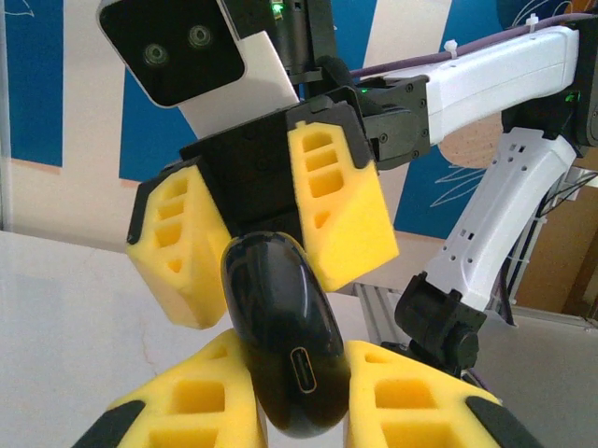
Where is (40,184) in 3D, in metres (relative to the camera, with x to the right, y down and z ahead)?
(-0.505, -0.076, 0.710)

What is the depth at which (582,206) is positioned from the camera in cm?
70.1

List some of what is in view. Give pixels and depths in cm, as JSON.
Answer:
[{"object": "black charging case", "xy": [285, 345], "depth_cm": 6.6}]

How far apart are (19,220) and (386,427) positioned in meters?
0.884

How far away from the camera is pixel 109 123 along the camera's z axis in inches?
26.80

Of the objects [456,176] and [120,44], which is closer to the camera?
[120,44]

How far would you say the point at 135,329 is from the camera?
1.570 feet

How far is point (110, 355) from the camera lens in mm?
424

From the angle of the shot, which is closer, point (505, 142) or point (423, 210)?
point (505, 142)

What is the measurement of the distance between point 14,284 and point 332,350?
2.039 feet

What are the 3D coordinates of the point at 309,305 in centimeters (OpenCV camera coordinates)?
(0.2, 1.5, 6.8)

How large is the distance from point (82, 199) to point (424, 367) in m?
0.790

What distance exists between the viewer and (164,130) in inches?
26.88

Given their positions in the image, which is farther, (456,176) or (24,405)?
(456,176)

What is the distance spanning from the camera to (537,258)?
737 mm

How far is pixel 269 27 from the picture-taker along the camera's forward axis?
15.0 centimetres

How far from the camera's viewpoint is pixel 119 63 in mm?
655

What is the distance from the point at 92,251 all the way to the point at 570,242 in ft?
3.010
